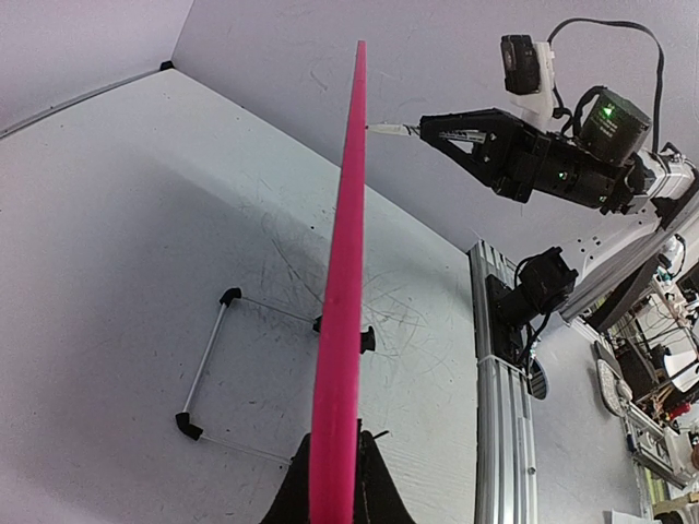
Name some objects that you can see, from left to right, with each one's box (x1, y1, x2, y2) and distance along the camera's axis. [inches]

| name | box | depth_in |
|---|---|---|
| black plastic part | [175, 412, 203, 441] | 10.1 |
| black plastic part | [220, 287, 242, 307] | 14.4 |
| black plastic part | [312, 315, 376, 354] | 15.9 |
| black plastic part | [500, 35, 541, 95] | 10.3 |
| black plastic part | [587, 257, 659, 332] | 37.1 |

